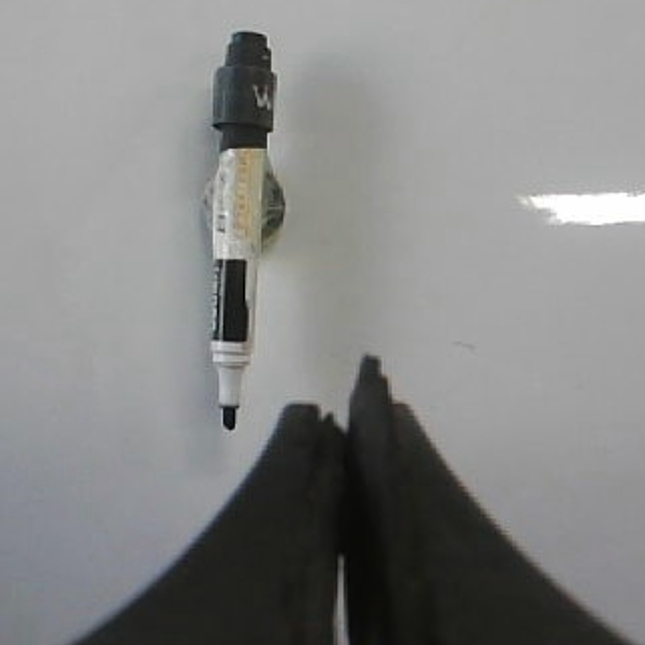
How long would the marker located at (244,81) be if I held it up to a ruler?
It's 122 mm long.
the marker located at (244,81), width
Looks like 17 mm.
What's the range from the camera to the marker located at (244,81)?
That's 340 mm.
